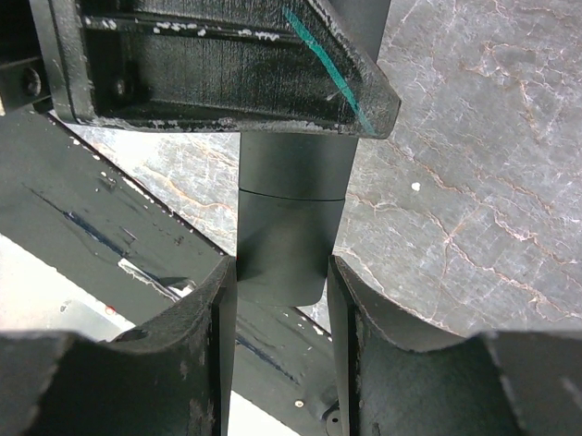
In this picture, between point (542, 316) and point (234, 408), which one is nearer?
point (542, 316)

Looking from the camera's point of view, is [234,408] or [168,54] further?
[234,408]

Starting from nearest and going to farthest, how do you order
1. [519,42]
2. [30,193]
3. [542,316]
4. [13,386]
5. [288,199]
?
[13,386], [288,199], [519,42], [30,193], [542,316]

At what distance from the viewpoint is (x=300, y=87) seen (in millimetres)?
97

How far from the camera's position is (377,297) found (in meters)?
0.099

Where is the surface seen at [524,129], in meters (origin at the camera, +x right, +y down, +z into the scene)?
(0.178, -0.067, 0.274)

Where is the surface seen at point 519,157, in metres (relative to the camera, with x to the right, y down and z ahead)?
(0.179, -0.047, 0.281)

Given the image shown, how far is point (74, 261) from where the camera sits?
31.9 cm

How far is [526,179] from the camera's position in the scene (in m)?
0.287

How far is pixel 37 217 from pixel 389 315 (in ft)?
1.074

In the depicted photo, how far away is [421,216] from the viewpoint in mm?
300

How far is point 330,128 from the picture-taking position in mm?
102

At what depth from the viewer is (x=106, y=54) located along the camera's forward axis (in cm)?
8.4

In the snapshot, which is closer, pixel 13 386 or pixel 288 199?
pixel 13 386

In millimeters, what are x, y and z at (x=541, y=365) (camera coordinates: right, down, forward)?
(23, 14, 33)

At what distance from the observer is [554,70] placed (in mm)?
260

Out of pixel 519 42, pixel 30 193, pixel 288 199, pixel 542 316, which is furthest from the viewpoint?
pixel 542 316

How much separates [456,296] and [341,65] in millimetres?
290

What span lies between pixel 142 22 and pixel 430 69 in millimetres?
234

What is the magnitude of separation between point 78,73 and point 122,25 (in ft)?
0.048

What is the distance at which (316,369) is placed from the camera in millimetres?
353

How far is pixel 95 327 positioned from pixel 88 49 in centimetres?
33.2
